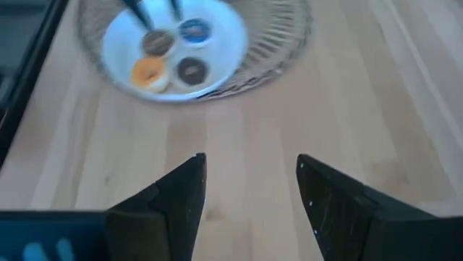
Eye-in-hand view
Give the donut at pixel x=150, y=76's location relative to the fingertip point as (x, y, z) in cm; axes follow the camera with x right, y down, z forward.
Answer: (-11.2, -8.6, 18.5)
